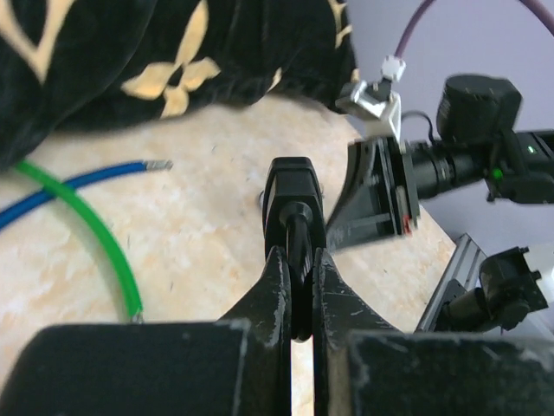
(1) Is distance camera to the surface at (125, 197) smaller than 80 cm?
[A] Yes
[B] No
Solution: A
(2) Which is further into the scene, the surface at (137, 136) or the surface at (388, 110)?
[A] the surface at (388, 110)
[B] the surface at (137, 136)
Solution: B
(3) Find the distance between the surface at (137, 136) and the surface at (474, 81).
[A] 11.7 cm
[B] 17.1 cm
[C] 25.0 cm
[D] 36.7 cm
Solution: D
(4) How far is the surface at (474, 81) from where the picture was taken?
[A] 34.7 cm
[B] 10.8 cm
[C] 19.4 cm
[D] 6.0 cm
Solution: A
